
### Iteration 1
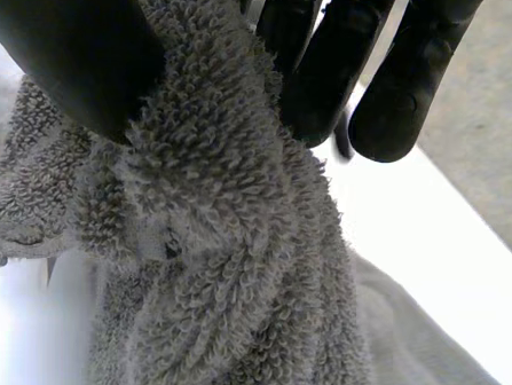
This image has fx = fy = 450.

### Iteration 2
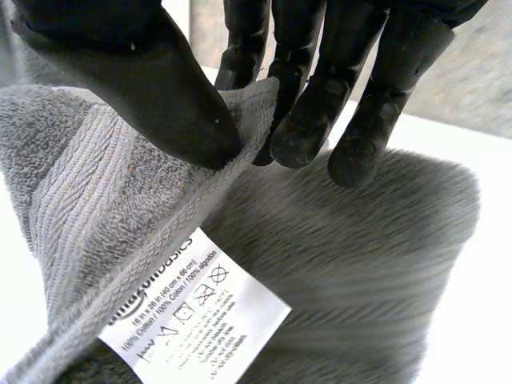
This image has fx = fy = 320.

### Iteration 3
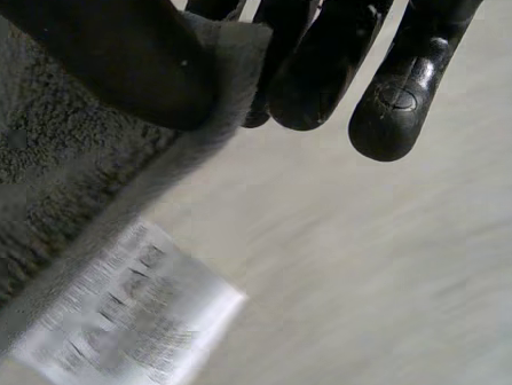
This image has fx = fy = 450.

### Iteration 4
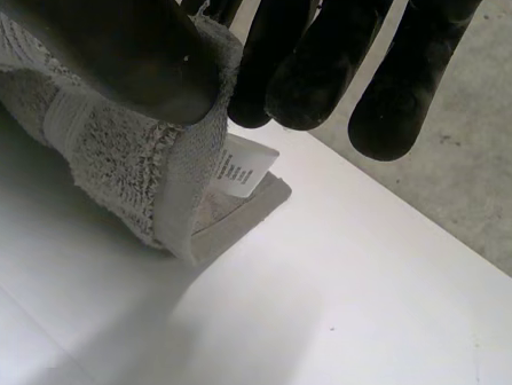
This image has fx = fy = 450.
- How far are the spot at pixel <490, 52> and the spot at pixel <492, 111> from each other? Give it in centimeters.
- 7.6 cm
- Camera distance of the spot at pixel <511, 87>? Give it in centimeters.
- 58.2 cm
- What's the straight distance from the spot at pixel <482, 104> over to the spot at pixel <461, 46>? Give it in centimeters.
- 8.2 cm
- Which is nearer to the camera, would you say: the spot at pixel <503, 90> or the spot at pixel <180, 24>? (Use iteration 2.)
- The spot at pixel <503, 90>
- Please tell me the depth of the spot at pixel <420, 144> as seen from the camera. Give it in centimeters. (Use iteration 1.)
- 83.2 cm
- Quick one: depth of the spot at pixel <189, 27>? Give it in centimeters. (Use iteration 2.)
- 90.0 cm
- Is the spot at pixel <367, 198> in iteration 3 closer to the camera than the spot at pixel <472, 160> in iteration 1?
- Yes
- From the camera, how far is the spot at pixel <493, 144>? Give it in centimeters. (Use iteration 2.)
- 53.3 cm
